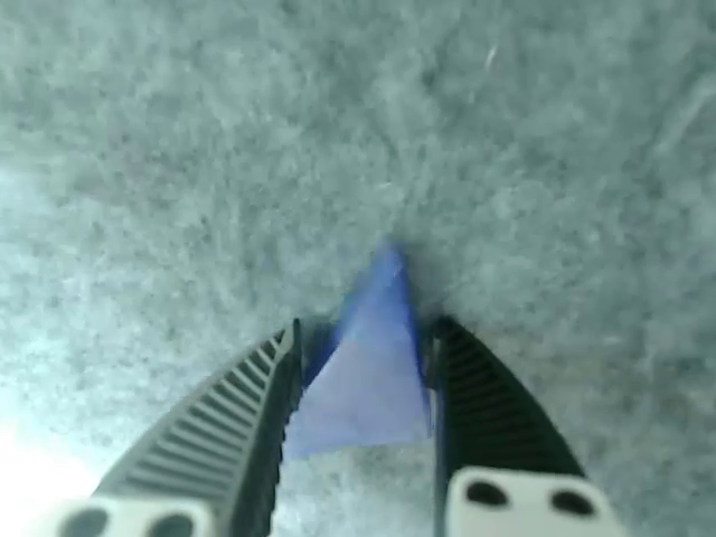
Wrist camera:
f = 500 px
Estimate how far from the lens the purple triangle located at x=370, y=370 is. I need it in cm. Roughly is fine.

~12 centimetres

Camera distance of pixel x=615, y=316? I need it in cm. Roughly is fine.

~12 centimetres

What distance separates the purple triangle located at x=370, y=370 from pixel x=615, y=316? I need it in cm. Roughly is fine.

~6 centimetres

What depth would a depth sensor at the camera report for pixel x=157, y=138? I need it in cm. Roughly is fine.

~11 centimetres

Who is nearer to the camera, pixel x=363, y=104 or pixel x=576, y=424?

pixel x=363, y=104

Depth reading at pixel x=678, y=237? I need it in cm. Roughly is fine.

~11 centimetres

